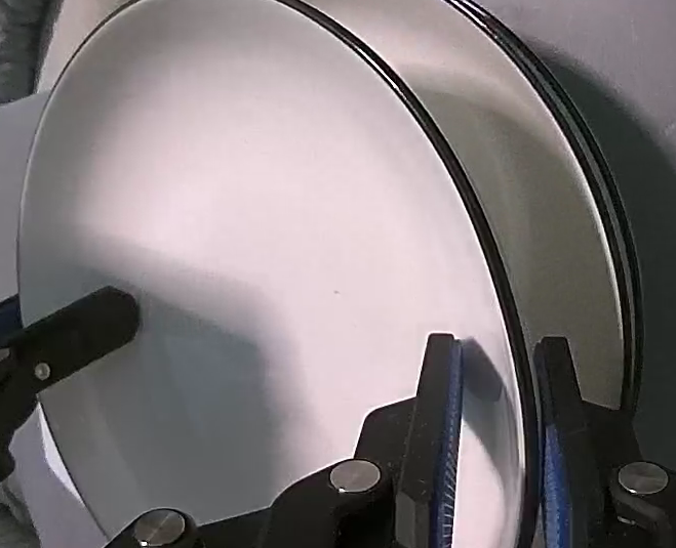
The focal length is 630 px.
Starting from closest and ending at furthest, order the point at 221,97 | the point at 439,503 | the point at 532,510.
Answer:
1. the point at 439,503
2. the point at 532,510
3. the point at 221,97

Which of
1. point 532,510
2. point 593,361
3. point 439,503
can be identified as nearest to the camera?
point 439,503

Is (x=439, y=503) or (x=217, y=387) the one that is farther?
(x=217, y=387)

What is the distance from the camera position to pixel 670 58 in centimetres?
12.0

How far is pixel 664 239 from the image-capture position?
0.424 feet

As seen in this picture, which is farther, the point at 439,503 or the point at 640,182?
the point at 640,182

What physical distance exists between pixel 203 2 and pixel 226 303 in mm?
78

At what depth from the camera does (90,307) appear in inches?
7.00

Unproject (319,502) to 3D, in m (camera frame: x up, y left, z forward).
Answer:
(-0.030, 0.003, 0.079)

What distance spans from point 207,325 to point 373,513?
0.348 feet

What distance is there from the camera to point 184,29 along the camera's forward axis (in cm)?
13.7

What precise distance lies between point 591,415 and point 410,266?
50 millimetres

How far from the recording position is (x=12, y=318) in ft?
0.64

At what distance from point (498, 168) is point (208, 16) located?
0.07m

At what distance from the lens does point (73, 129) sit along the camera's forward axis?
0.551 feet

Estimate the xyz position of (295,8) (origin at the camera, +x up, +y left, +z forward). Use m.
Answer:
(0.048, 0.009, 0.111)

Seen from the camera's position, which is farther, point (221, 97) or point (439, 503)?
point (221, 97)

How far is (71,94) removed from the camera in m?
0.16

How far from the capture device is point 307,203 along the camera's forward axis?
0.471 ft

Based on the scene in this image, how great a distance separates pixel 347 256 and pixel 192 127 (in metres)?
0.05

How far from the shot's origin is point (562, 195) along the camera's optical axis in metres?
0.12

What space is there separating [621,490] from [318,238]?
0.293ft

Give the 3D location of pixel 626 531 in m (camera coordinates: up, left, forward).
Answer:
(-0.034, -0.034, 0.070)
